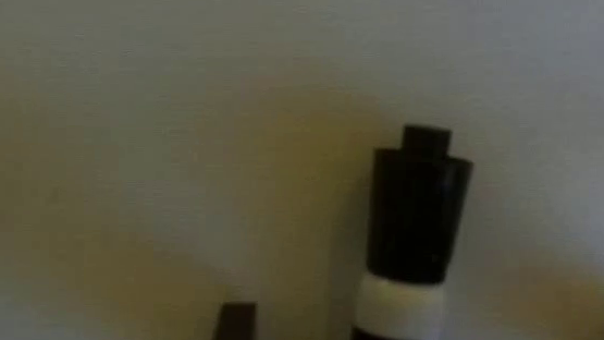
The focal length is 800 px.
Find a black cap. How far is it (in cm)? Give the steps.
Pixel: (420, 175)
Endpoints: (412, 283), (426, 126)
Span in the image = sqrt((426 - 412)^2 + (283 - 126)^2) = 158 px
Actual span ≈ 2.9 cm
Depth = focal length * actual span / span in the image = 800 * 2.9 / 158 = 14.7 cm
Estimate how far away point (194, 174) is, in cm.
15.5
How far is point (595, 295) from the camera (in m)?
0.16
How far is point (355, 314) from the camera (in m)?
0.15
